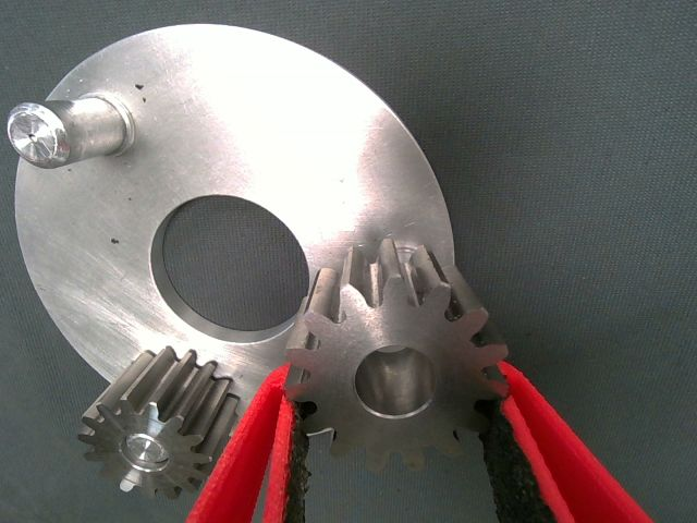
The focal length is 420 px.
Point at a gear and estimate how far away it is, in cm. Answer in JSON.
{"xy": [364, 327], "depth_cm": 7.3}
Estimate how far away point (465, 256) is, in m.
0.12
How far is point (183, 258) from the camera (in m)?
0.13
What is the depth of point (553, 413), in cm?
7.0
